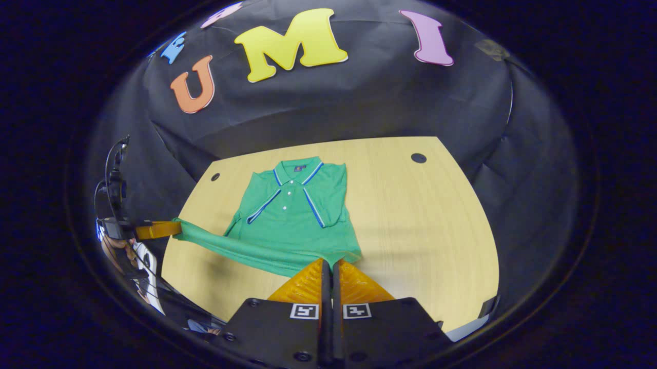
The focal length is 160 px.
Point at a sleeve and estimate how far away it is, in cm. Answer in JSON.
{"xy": [327, 191], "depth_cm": 46.0}
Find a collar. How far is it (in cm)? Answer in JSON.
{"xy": [313, 163], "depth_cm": 55.9}
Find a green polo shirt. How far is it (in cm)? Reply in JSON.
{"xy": [290, 228], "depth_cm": 39.3}
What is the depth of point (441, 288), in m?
0.219
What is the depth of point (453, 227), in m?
0.308
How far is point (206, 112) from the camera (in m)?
0.488
